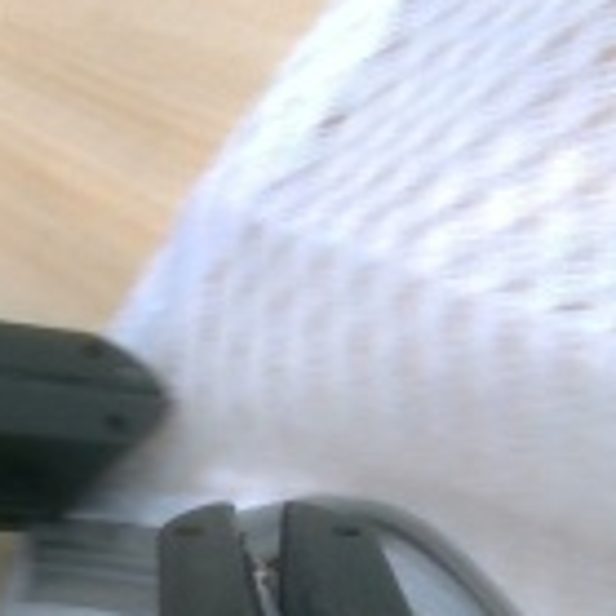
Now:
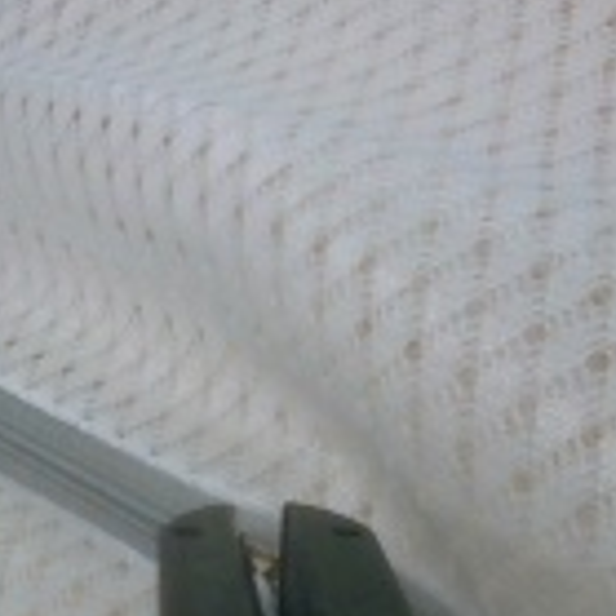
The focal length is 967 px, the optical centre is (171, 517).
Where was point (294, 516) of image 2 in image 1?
on the gripper
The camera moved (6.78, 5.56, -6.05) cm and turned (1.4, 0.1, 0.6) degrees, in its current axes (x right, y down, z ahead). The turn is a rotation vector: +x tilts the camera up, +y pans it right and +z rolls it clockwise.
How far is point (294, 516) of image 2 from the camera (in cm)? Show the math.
Match in image 1: it moves with the camera, so can't triangulate
Depth by eye ≈ 10.4 cm
